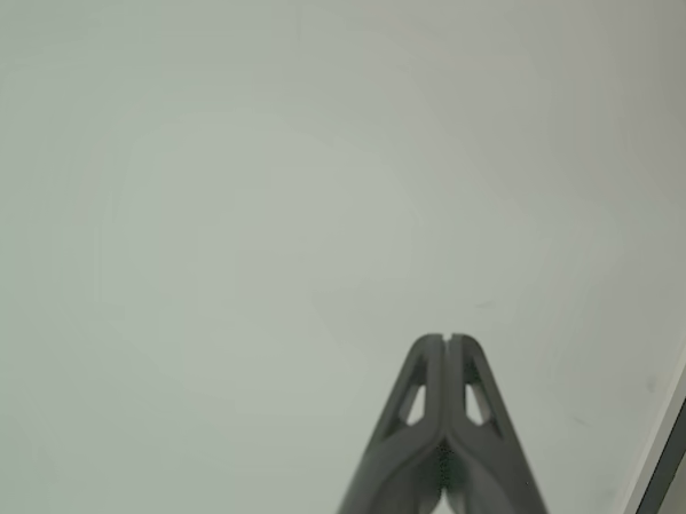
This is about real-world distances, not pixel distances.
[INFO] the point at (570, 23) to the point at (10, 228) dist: 67.1 centimetres.
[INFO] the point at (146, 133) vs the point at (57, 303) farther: The point at (57, 303).
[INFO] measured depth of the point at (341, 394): 81.3 centimetres.
